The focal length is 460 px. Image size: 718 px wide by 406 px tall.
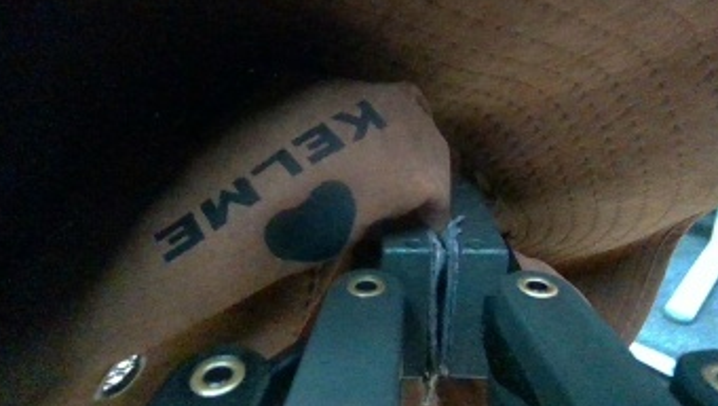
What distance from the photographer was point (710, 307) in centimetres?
130.6

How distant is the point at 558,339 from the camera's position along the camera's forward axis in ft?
0.211

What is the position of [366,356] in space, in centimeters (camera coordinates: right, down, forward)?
(0.1, 2.1, 6.3)

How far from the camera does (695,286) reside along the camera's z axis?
1.373m

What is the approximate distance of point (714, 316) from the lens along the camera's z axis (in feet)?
4.201

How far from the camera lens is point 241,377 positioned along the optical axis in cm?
6.3

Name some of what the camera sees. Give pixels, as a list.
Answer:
- KELME label (273, 178)

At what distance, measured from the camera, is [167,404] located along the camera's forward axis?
0.059 m

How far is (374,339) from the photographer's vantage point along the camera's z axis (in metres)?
0.066

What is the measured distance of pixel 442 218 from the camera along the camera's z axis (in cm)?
9.8

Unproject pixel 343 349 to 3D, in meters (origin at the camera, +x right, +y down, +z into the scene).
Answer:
(-0.002, 0.020, 0.064)
